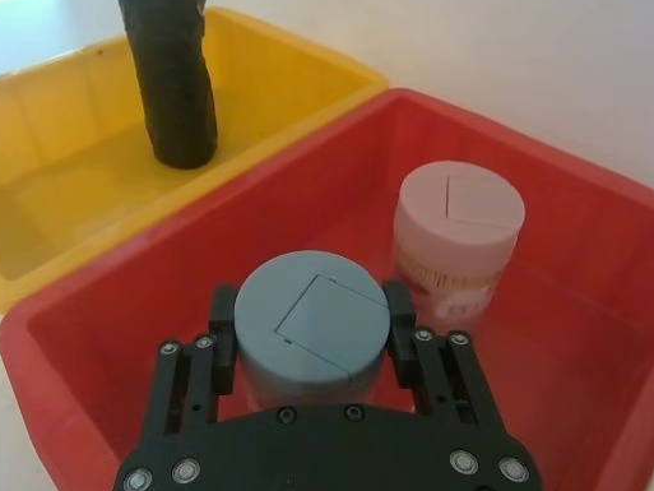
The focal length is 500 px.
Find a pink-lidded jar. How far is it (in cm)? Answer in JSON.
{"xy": [457, 227], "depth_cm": 18.8}
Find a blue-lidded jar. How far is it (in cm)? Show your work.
Pixel: (310, 318)
Edges: (235, 325), (389, 325)
Span in the image = 389 − 235 = 154 px
Actual span ≈ 4.8 cm
Depth = focal length × actual span / span in the image = 500 × 4.8 / 154 = 15.6 cm
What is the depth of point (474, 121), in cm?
26.8
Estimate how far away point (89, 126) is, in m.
0.350
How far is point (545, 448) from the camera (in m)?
0.203
